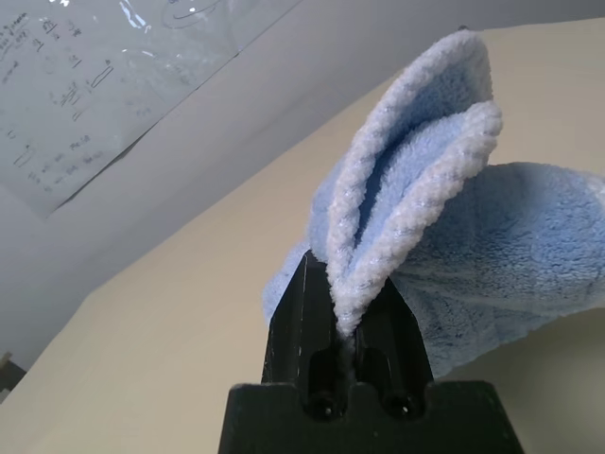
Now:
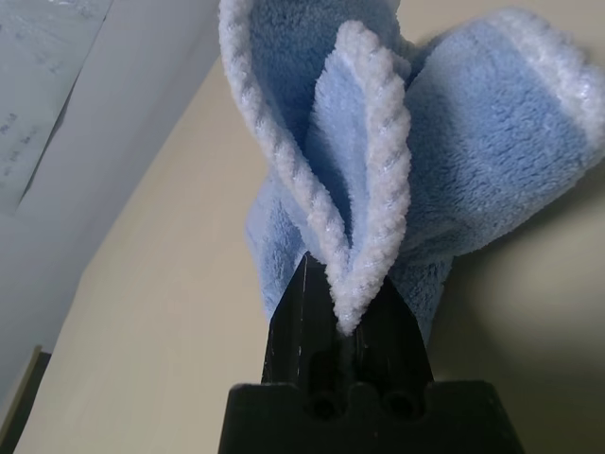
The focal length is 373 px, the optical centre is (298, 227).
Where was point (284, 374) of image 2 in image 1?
on the gripper
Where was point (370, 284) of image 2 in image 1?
moved
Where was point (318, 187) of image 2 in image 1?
moved
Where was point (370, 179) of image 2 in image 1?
moved
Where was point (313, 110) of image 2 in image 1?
hidden
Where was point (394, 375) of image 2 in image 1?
on the gripper
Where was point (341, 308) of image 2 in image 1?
moved
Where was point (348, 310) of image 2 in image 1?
moved
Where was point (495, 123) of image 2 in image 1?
out of view
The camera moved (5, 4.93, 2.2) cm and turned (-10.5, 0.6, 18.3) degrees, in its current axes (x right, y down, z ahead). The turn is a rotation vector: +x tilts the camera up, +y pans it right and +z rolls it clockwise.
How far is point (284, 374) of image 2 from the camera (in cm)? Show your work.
In image 1: it moves with the camera, so can't triangulate
Estimated depth: about 7.3 cm
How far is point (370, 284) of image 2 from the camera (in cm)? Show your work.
In image 1: it moved, so can't triangulate
Estimated depth: about 8.1 cm
